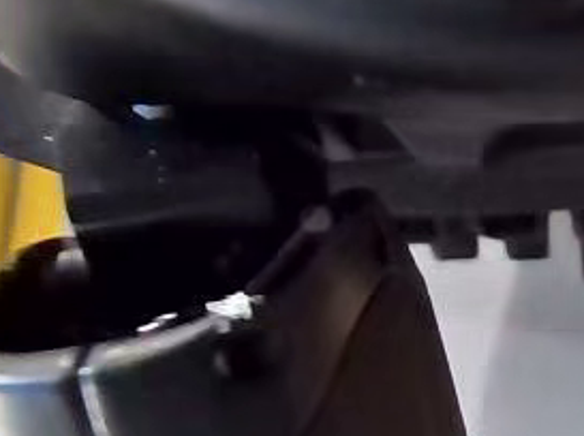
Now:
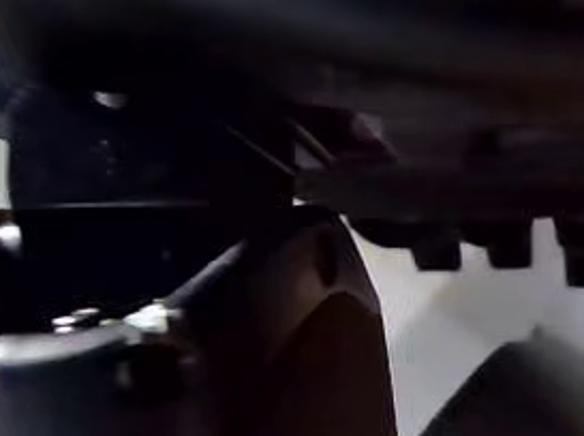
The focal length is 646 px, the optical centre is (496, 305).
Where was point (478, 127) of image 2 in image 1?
on the gripper
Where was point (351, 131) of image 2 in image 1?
on the gripper
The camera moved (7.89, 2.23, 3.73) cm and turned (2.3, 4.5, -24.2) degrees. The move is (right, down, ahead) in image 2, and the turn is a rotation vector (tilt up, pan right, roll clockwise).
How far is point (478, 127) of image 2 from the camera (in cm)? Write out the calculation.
In image 1: it moves with the camera, so can't triangulate
Depth by eye ≈ 6.5 cm
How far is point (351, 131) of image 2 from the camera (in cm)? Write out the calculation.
In image 1: it moves with the camera, so can't triangulate
Depth by eye ≈ 6.8 cm
